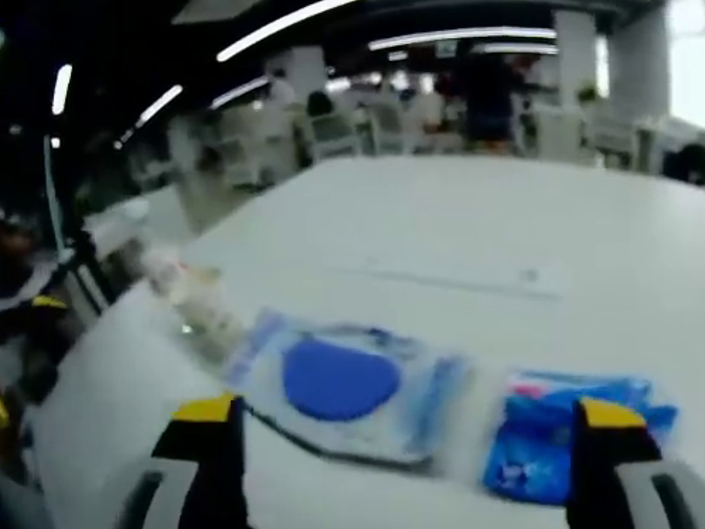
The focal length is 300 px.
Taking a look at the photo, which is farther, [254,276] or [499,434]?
[254,276]

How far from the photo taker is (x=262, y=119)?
2938 millimetres

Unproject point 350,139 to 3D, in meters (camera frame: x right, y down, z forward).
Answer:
(-0.049, -1.171, 2.661)

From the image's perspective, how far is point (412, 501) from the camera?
0.147m

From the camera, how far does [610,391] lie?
0.467ft

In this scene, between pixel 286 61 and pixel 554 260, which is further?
pixel 286 61

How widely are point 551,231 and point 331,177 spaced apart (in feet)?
2.038

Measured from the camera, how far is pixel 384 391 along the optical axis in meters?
0.216

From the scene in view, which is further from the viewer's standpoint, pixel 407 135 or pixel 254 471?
pixel 407 135

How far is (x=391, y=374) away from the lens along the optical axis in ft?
0.751

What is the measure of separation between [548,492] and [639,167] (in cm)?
320.9

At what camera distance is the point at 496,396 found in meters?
0.196

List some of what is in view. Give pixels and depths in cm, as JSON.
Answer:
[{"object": "small blue packet", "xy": [561, 437], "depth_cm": 13.3}]

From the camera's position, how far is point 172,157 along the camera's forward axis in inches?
155.94

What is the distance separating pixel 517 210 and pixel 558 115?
2525 mm

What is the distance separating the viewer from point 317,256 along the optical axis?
1.472 ft

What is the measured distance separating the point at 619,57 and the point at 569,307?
573.2 cm

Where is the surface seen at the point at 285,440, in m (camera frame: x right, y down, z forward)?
(-0.059, 0.138, 0.207)
